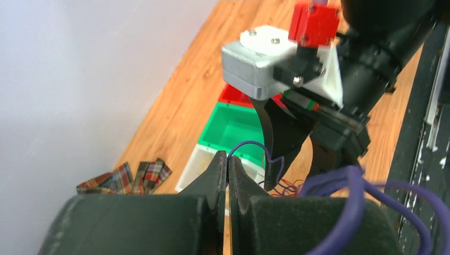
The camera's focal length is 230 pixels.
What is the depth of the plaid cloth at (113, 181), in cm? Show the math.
True size ≈ 27.5 cm
Edge pixels: (77, 186), (169, 174)
Apparent size = √((169 - 77)² + (186 - 174)²) = 93 px
Depth = focal length × true size / apparent size = 230 × 27.5 / 93 = 68.0 cm
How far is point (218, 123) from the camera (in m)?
0.604
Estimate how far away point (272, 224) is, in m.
0.032
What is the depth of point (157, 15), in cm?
72.3
